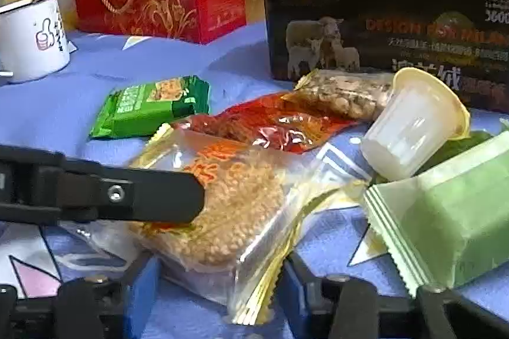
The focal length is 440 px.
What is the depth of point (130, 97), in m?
0.30
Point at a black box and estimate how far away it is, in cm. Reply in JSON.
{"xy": [403, 31], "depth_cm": 26.7}
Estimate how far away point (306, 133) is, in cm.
25.0
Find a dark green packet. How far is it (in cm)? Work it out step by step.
Location: (150, 105)
Opposite edges: (94, 119), (209, 98)
Size in the image = √((209 - 94)² + (119 - 98)²) = 117 px
Physical size ≈ 8.0 cm
Depth = focal length × physical size / size in the image = 440 × 8.0 / 117 = 30.1 cm
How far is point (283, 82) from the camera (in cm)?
33.5
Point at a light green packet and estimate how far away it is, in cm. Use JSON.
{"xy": [485, 207], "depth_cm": 13.8}
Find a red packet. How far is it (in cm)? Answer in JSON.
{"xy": [274, 126], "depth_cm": 25.7}
